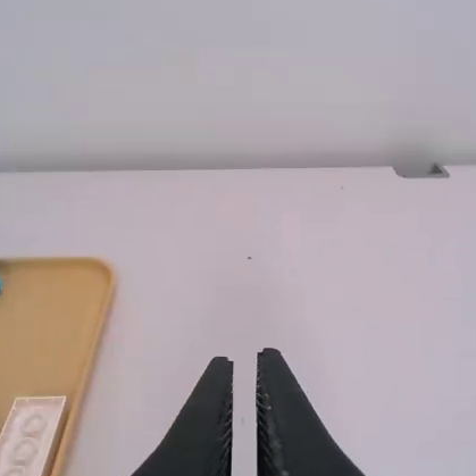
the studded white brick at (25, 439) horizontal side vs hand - left
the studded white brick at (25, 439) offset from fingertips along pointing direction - 10 cm
